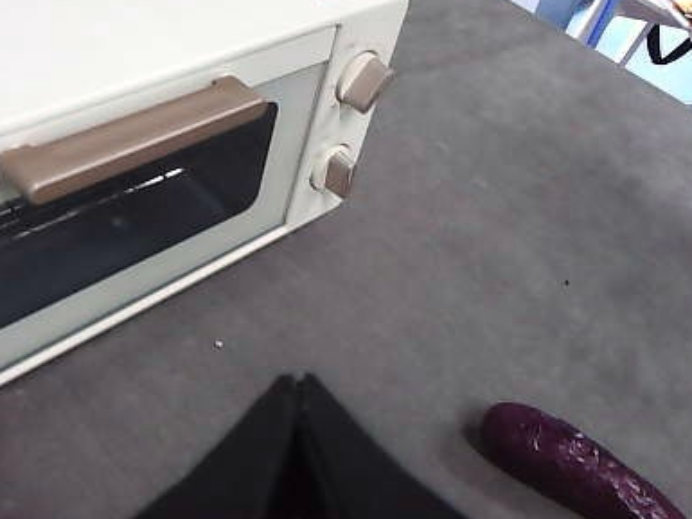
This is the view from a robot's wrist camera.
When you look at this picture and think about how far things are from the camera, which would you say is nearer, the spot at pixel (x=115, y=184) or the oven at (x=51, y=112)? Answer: The oven at (x=51, y=112)
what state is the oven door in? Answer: shut
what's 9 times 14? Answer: 126
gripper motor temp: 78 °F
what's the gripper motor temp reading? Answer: 78 °F
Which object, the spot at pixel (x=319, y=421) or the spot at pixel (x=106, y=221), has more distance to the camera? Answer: The spot at pixel (x=106, y=221)
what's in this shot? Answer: A white toaster oven with brown handle and knobs sits on a dark grey surface, with a long shiny dark purple object at the lower right.
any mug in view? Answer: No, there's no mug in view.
